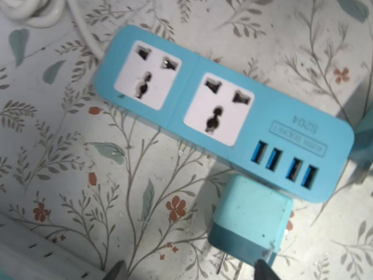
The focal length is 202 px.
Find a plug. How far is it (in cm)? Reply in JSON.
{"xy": [250, 220], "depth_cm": 12.1}
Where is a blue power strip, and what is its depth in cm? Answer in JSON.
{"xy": [223, 114], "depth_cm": 12.3}
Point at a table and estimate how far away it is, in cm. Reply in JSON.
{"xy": [368, 273], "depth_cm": 13.8}
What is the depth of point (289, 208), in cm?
12.1
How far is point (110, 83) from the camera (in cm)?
12.9
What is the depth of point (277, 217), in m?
0.120
